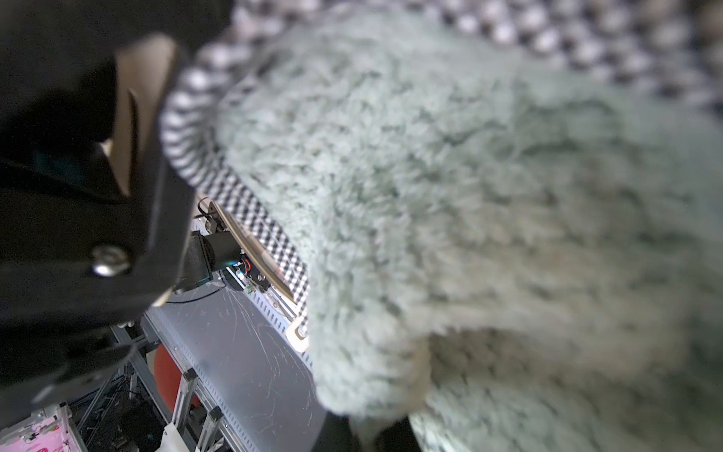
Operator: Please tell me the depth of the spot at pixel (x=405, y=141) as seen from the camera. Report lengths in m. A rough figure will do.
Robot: 0.06
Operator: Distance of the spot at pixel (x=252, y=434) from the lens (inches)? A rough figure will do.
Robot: 23
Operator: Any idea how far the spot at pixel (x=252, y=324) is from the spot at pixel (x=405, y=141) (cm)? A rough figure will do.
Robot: 54
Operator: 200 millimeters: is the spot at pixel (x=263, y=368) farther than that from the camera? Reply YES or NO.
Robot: YES
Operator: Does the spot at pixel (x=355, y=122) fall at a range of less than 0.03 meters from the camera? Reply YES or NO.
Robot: NO
